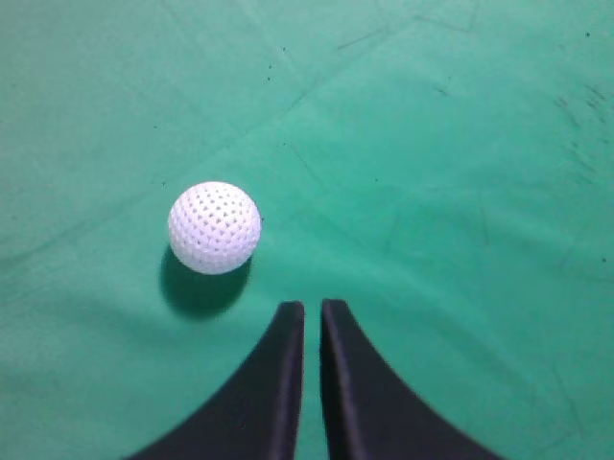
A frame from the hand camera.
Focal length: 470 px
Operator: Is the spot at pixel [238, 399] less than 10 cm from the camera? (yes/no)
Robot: yes
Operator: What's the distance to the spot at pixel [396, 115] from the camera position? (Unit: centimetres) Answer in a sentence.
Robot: The z-distance from the camera to the spot at pixel [396, 115] is 24.4 cm.
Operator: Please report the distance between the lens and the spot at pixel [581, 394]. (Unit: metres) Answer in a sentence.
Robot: In this image, the depth of the spot at pixel [581, 394] is roughly 0.235 m.
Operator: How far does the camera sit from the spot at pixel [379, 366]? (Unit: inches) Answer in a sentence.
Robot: Along the camera's viewing axis, the spot at pixel [379, 366] is 3.4 in out.
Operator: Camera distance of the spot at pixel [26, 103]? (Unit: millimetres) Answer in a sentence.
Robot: Measured from the camera, the spot at pixel [26, 103] is 228 mm away.
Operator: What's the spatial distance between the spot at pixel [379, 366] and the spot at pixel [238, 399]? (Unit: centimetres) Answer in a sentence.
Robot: From the spot at pixel [379, 366] to the spot at pixel [238, 399] it is 2.7 cm.
